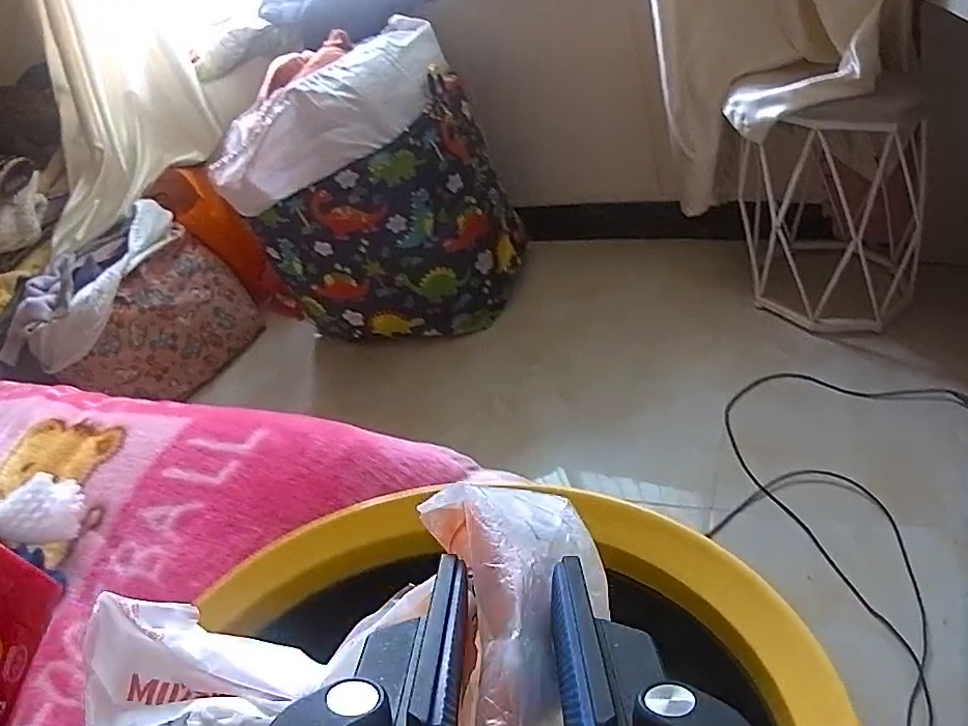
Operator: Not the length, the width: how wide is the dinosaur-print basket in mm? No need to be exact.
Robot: About 502 millimeters
